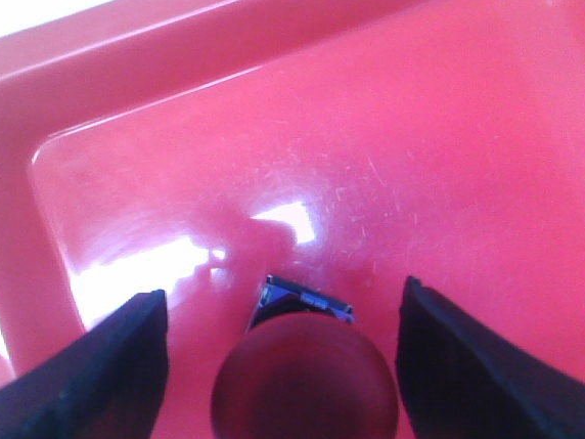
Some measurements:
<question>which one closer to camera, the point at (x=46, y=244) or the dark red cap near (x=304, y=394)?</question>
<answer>the dark red cap near (x=304, y=394)</answer>
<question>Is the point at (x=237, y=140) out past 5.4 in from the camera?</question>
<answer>yes</answer>
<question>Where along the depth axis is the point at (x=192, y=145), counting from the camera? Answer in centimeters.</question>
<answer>17.9 cm</answer>
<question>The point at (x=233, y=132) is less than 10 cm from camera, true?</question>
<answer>no</answer>
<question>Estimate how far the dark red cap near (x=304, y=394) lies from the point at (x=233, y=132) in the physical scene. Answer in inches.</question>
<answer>4.2 in</answer>
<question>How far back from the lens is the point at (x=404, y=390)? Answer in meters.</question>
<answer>0.120 m</answer>
